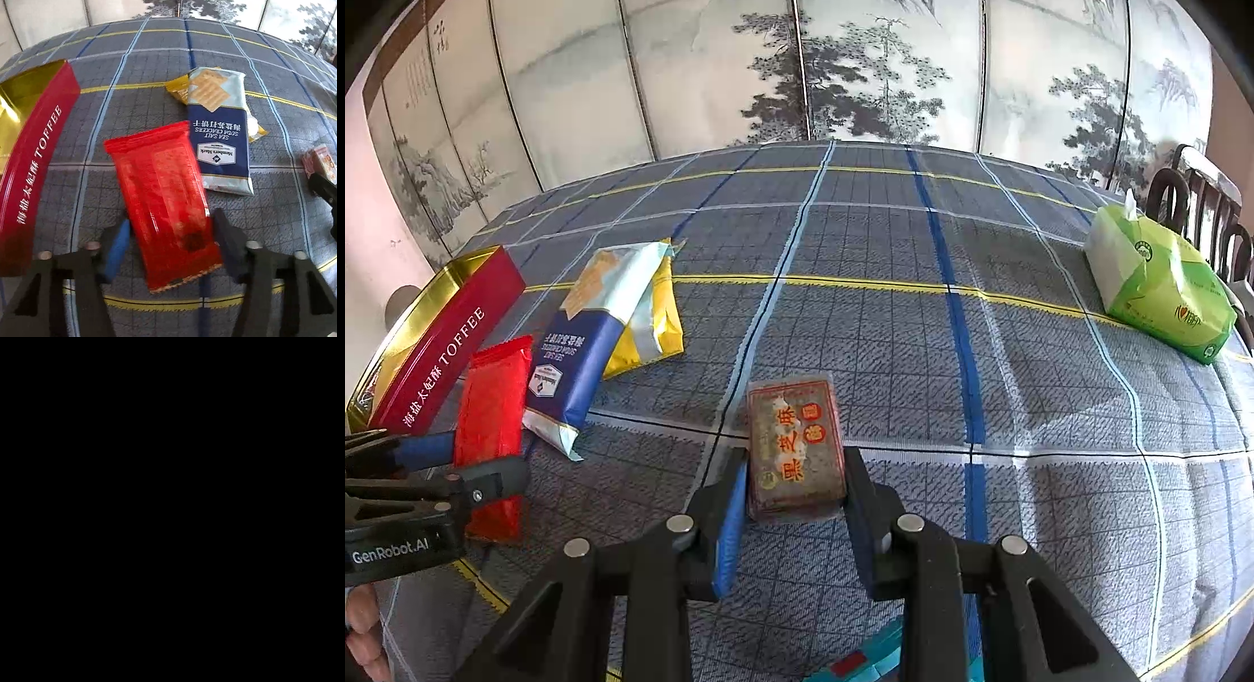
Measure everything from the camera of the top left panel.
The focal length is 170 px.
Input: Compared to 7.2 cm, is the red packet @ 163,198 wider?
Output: no
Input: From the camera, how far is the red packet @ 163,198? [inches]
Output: About 4.0 in from the camera.
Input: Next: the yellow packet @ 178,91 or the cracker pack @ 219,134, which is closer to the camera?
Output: The cracker pack is nearer the lens.
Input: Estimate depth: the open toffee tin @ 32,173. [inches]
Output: Close to 4.5 in.
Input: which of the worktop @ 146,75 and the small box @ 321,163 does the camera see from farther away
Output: The worktop is more distant.
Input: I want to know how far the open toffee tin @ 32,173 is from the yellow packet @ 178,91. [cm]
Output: Roughly 16.2 cm.
